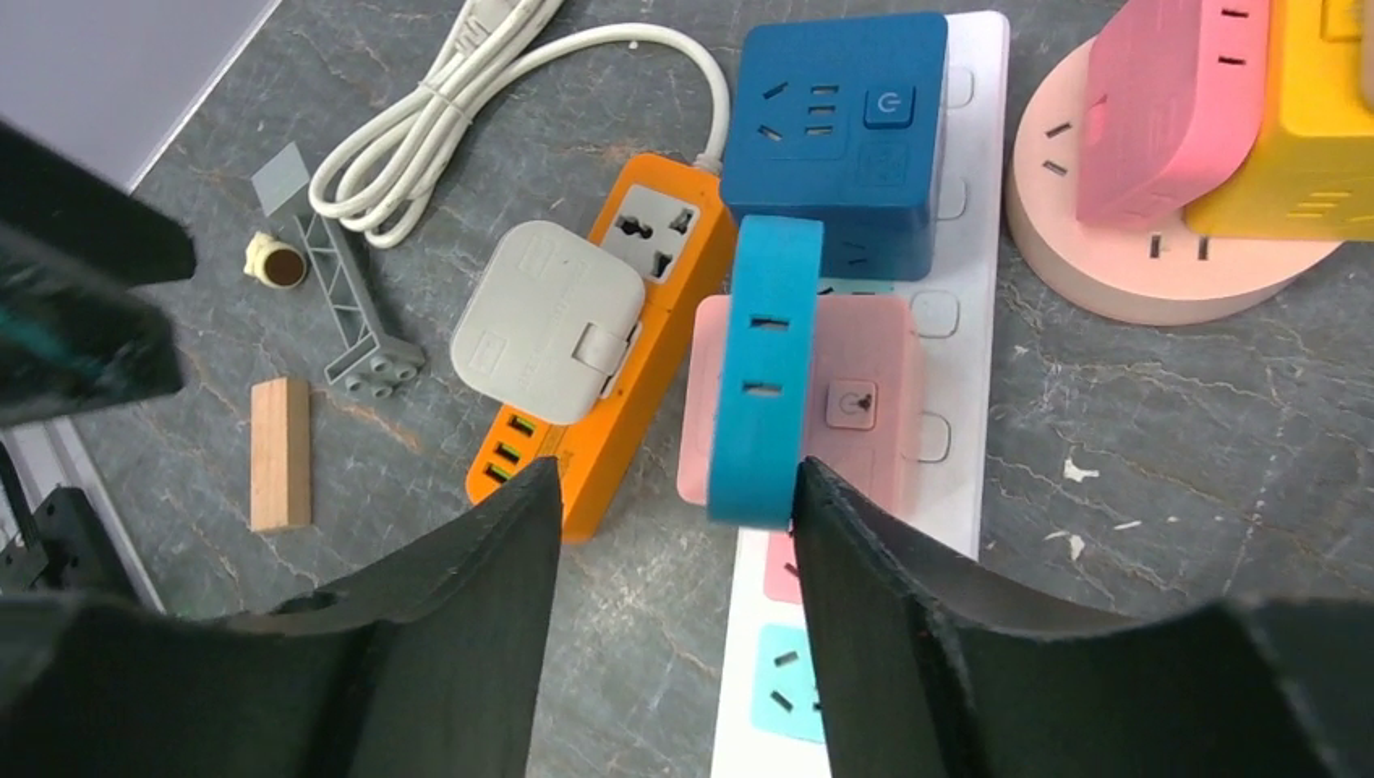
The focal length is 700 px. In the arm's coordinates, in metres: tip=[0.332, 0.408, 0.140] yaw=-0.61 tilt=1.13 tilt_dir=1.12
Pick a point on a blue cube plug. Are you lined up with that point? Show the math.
Blue cube plug: pixel (832, 146)
Going straight down, the gripper lands at: (787, 505)
Gap right in the picture ≈ 0.033 m
Gap up in the picture ≈ 0.093 m
Picture right, in the arm's axes = (cos(yaw), sin(yaw)) = (cos(-0.61), sin(-0.61)) = (0.820, -0.573)
Picture up, in the arm's axes = (-sin(yaw), cos(yaw)) = (0.573, 0.820)
Move = gap right × picture right + gap up × picture up = 0.033 × (0.820, -0.573) + 0.093 × (0.573, 0.820) = (0.080, 0.057) m
Target = tip + move = (0.332, 0.408) + (0.080, 0.057) = (0.412, 0.465) m
Distance to move = √(0.080² + 0.057²) = 0.098 m
Lined up (within 0.02 m)? 0.098 ≥ 0.02, so no
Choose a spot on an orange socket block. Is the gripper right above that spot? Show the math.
Orange socket block: pixel (593, 446)
Going straight down, the gripper lands at: (787, 505)
Gap right in the picture ≈ -0.068 m
Gap up in the picture ≈ 0.022 m
Picture right, in the arm's axes = (cos(yaw), sin(yaw)) = (cos(-0.61), sin(-0.61)) = (0.820, -0.573)
Picture up, in the arm's axes = (-sin(yaw), cos(yaw)) = (0.573, 0.820)
Move = gap right × picture right + gap up × picture up = -0.068 × (0.820, -0.573) + 0.022 × (0.573, 0.820) = (-0.043, 0.057) m
Target = tip + move = (0.332, 0.408) + (-0.043, 0.057) = (0.289, 0.465) m
Distance to move = √((-0.043)² + 0.057²) = 0.071 m
Lined up (within 0.02 m)? 0.071 ≥ 0.02, so no
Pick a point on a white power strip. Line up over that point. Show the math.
White power strip: pixel (951, 295)
Going straight down, the gripper lands at: (787, 505)
Gap right in the picture ≈ 0.063 m
Gap up in the picture ≈ 0.066 m
Picture right, in the arm's axes = (cos(yaw), sin(yaw)) = (cos(-0.61), sin(-0.61)) = (0.820, -0.573)
Picture up, in the arm's axes = (-sin(yaw), cos(yaw)) = (0.573, 0.820)
Move = gap right × picture right + gap up × picture up = 0.063 × (0.820, -0.573) + 0.066 × (0.573, 0.820) = (0.089, 0.018) m
Target = tip + move = (0.332, 0.408) + (0.089, 0.018) = (0.421, 0.426) m
Distance to move = √(0.089² + 0.018²) = 0.091 m
Lined up before moving (within 0.02 m)? 0.091 ≥ 0.02, so no
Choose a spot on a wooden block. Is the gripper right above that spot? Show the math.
Wooden block: pixel (279, 457)
Going straight down, the gripper lands at: (787, 505)
Gap right in the picture ≈ -0.249 m
Gap up in the picture ≈ 0.028 m
Picture right, in the arm's axes = (cos(yaw), sin(yaw)) = (cos(-0.61), sin(-0.61)) = (0.820, -0.573)
Picture up, in the arm's axes = (-sin(yaw), cos(yaw)) = (0.573, 0.820)
Move = gap right × picture right + gap up × picture up = -0.249 × (0.820, -0.573) + 0.028 × (0.573, 0.820) = (-0.188, 0.166) m
Target = tip + move = (0.332, 0.408) + (-0.188, 0.166) = (0.144, 0.574) m
Distance to move = √((-0.188)² + 0.166²) = 0.251 m
Lined up (within 0.02 m)? 0.251 ≥ 0.02, so no
